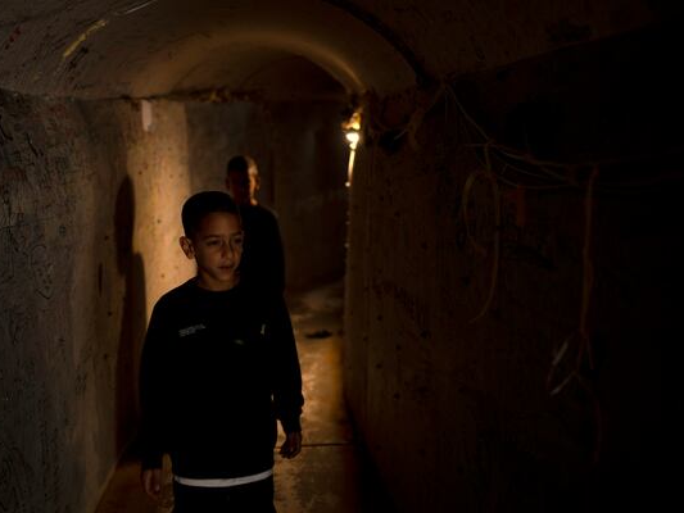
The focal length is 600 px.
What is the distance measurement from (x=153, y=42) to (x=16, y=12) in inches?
74.6

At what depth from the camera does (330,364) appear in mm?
6718

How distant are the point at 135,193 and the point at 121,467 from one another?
2.10 meters

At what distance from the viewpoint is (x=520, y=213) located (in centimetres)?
201

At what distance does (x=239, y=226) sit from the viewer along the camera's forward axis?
2.71m

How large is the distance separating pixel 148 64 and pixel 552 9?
139 inches

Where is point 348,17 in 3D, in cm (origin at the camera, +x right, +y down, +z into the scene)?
(4, -135, 339)

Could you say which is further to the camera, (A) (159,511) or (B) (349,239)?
(B) (349,239)

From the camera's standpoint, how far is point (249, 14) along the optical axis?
432 centimetres

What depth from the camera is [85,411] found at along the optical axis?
358 centimetres

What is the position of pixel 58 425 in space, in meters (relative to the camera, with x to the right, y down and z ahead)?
(-1.48, 0.88, 3.10)

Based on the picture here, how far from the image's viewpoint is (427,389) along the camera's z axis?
3082mm

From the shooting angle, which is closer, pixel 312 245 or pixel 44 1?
pixel 44 1

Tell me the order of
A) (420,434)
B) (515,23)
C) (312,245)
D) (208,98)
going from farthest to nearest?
(312,245) → (208,98) → (420,434) → (515,23)

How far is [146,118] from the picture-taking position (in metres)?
5.23

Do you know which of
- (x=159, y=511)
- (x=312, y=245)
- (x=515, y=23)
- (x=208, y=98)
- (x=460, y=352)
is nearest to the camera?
(x=515, y=23)

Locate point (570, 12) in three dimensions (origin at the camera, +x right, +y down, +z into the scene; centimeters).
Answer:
(62, -66, 164)

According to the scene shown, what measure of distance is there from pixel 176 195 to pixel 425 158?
147 inches

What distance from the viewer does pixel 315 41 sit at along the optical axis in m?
4.92

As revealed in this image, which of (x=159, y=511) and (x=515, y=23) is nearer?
(x=515, y=23)

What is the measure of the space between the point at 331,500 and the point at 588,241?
10.1 feet

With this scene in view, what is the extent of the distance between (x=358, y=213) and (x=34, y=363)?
2877 millimetres

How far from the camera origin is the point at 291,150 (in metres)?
9.61
